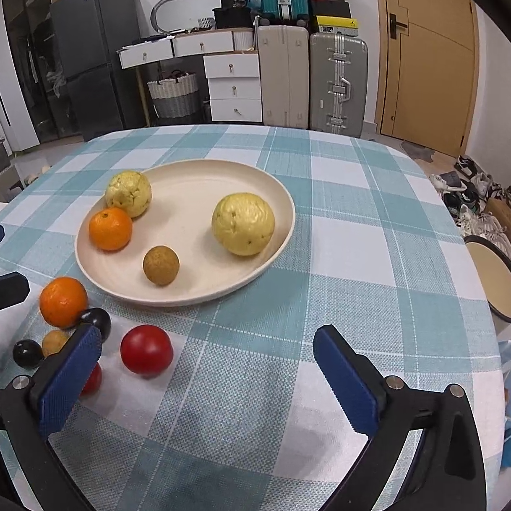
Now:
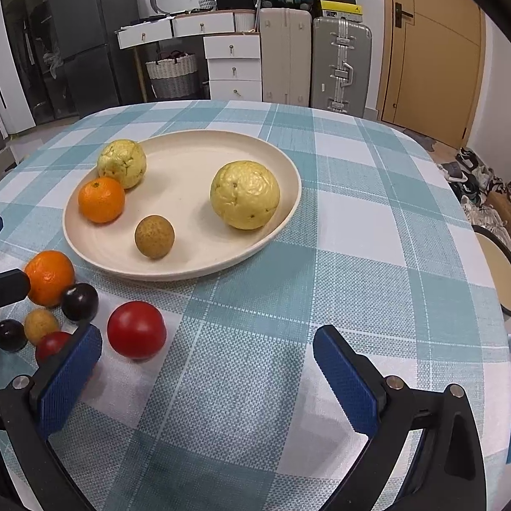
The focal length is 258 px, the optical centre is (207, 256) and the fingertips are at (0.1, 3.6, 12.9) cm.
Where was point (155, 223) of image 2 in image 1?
[161, 253]
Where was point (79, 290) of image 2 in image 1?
[93, 314]
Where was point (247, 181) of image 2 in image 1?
[244, 210]
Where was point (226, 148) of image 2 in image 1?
[225, 177]
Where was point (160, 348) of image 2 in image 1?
[168, 366]
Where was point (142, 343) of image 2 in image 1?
[151, 362]
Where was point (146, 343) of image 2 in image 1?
[155, 361]
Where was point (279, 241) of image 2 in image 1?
[275, 266]
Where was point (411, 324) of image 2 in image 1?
[399, 340]
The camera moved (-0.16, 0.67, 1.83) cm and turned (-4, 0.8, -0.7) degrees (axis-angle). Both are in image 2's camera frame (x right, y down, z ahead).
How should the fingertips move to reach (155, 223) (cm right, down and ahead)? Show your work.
Match in image 1: (161, 253)
Lens distortion: too large to triangulate
Depth by eye ≈ 17.2 cm
Right of the camera = (x − centre x) × depth / focal length = (155 − 207) × 17.2 / 258 = -3.5 cm
Down from the camera = (y − centre y) × depth / focal length = (223 − 256) × 17.2 / 258 = -2.2 cm
From the fingertips = (right, down, depth) − fingertips = (-3.5, -2.2, 17.2) − (0.1, 3.6, 12.9) = (-3.6, -5.8, 4.3) cm
Between the fingers? no
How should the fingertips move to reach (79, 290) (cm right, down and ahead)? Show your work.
Match in image 1: (93, 314)
Lens distortion: significant, but it mostly cancels in the depth
Without the rotation = (93, 314) rotated by (4, -0.8, 0.7) degrees = (90, 294)
Parallax in x = 90 − 79 = 11 px
Pixels from centre = 90 − 207 = -117 px
Depth = (focal length × move right − pixels from centre × move ahead) / parallax = (258 × (-0.16) − (-117) × 1.83) / 11 = (-41.28 − (-214.11)) / 11 = 172.83 / 11 = 15.7 cm
Right of the camera ≈ -8.6 cm
Down from the camera ≈ 2.3 cm
From the fingertips = (right, down, depth) − fingertips = (-8.6, 2.3, 15.7) − (0.1, 3.6, 12.9) = (-8.7, -1.3, 2.8) cm
Between the fingers? no
